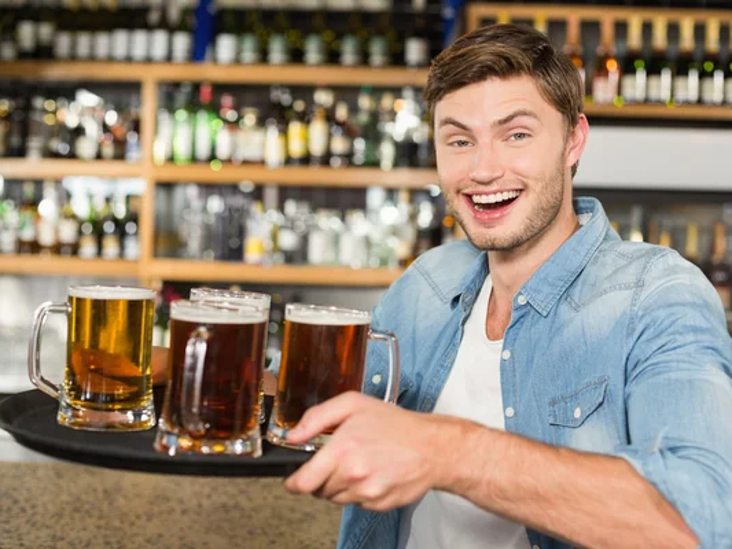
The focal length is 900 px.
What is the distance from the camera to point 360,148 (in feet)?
11.2

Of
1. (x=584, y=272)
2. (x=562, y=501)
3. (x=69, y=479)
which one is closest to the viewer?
(x=562, y=501)

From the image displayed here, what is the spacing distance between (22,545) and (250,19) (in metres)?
2.72

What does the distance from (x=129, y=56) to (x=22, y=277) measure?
104 centimetres

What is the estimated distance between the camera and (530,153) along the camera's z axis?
1.27 metres

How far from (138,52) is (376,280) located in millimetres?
1221

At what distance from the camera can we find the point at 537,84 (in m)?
1.25

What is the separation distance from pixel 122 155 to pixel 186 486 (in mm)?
2230

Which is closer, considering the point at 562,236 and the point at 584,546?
the point at 584,546

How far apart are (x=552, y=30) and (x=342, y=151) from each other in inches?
37.6

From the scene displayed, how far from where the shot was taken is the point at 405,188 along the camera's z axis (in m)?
3.25

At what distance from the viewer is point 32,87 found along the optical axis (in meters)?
3.67

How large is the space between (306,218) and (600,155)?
1.13 meters

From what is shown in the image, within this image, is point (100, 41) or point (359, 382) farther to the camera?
point (100, 41)

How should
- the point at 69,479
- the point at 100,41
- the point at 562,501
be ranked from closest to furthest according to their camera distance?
the point at 562,501, the point at 69,479, the point at 100,41

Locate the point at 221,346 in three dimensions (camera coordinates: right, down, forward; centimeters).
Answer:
(-13, 7, 84)

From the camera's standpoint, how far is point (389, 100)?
333 centimetres

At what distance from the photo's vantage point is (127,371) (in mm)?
955

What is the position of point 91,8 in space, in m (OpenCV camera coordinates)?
(-1.11, -1.07, 3.63)

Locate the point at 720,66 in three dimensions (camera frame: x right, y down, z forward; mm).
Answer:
(1348, -791, 3387)

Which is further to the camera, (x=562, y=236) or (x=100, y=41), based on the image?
(x=100, y=41)

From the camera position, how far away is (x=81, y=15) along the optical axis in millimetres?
3646

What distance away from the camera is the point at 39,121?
139 inches
